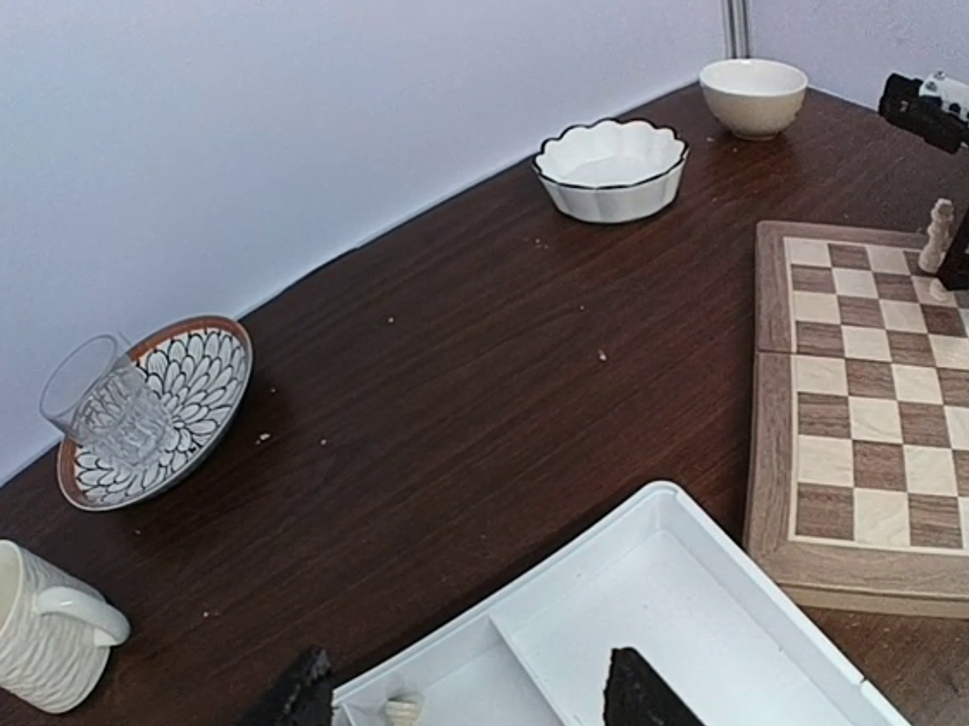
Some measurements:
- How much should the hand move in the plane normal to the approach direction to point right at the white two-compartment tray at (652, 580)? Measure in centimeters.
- Right 9.1 cm, down 11.4 cm.
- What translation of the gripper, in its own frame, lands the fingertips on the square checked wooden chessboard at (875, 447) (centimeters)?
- Right 21.2 cm, down 4.9 cm, forward 15.2 cm.
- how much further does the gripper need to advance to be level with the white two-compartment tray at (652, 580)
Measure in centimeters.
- About 13.9 cm.
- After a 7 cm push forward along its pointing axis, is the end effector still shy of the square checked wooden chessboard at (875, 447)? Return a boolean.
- True
